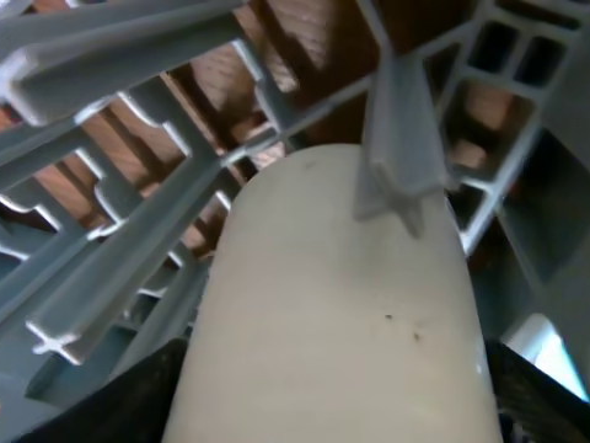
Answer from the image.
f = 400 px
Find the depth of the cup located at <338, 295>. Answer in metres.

0.072 m.

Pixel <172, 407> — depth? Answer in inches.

3.1 in.

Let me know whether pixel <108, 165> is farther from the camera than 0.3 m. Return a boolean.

False

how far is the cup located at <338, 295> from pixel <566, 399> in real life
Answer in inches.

1.6 in.

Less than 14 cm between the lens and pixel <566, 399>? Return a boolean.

True

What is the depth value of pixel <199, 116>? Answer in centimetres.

15.1 cm.

